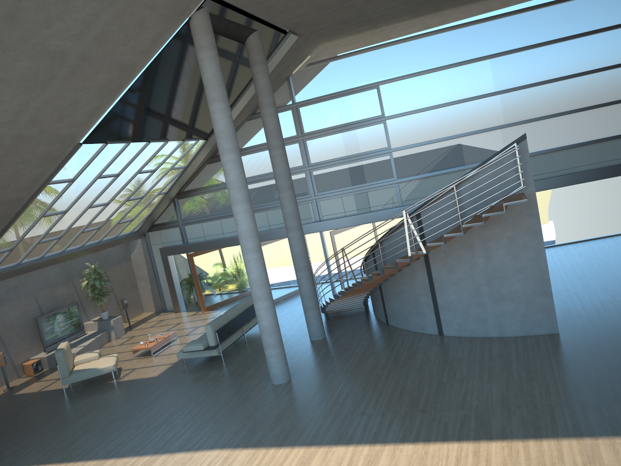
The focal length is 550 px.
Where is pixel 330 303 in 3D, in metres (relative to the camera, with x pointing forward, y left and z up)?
(12.43, -0.46, -1.58)

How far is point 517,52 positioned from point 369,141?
14.7 feet

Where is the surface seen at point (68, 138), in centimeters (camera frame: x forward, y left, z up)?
(1038, 456, 179)

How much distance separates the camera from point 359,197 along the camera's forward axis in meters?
15.8

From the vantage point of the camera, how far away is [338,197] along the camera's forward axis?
52.3 ft

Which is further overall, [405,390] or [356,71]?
[356,71]

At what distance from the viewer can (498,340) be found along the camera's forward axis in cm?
1017

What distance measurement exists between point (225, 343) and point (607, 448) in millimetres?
8350

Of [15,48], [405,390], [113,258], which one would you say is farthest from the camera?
[113,258]

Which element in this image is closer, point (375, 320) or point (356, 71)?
point (375, 320)

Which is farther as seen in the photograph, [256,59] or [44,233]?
[44,233]

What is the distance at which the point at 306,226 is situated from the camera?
1611cm

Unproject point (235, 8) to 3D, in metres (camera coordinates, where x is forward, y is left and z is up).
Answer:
(10.44, 1.43, 4.26)

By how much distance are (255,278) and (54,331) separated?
853 centimetres

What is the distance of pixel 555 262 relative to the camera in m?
14.8

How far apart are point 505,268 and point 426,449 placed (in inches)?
165

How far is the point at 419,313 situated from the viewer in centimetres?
1139

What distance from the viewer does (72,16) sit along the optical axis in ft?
25.1

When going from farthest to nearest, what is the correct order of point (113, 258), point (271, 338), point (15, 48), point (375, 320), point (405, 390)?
1. point (113, 258)
2. point (375, 320)
3. point (271, 338)
4. point (405, 390)
5. point (15, 48)

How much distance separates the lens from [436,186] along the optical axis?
15.2 meters

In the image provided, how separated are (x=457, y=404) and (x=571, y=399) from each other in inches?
60.3

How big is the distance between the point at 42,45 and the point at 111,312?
1232 centimetres

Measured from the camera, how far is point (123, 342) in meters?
16.2
